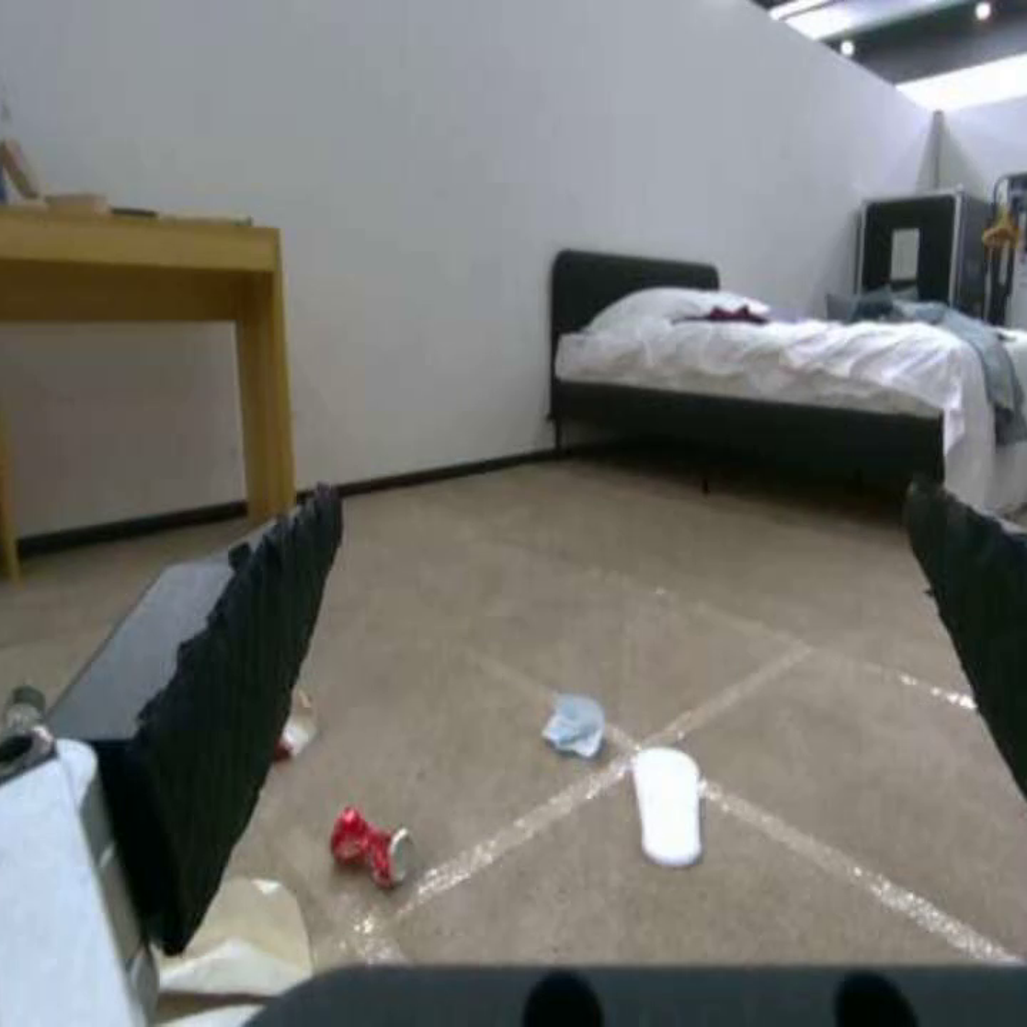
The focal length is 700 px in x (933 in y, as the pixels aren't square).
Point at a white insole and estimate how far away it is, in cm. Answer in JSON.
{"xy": [663, 772], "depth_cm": 118.0}
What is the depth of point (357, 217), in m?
2.886
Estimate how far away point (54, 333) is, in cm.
223.5
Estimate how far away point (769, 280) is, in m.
5.087
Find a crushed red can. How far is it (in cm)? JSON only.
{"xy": [358, 846], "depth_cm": 96.3}
